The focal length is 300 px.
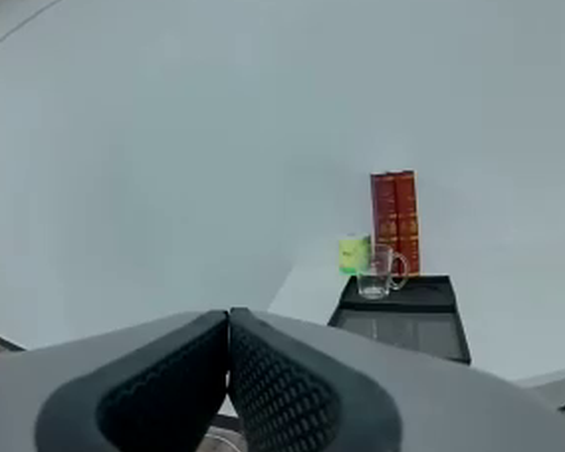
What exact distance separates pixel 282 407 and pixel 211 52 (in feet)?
3.612

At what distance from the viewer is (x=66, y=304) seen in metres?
1.314

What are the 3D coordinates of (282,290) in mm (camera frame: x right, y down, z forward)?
(2, 168, 794)

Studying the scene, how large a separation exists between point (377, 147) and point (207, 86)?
0.616 m

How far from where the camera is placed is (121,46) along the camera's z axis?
0.987 metres

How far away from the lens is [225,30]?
898 mm

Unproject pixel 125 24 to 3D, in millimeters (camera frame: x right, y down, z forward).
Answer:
(-649, -839, 962)

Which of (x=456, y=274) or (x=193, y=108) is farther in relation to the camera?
(x=193, y=108)

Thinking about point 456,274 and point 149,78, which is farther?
point 149,78

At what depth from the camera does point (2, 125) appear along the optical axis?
1.235 m

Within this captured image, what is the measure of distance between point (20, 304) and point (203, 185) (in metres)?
1.511

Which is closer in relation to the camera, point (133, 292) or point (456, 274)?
point (456, 274)

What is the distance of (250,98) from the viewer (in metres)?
0.932

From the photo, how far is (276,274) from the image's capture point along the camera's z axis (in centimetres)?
103.5

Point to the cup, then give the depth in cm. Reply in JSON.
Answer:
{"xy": [381, 274], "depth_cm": 65.3}

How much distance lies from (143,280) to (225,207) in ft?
1.620

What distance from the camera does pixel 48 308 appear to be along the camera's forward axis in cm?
136.2

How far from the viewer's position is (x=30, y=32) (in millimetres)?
1080
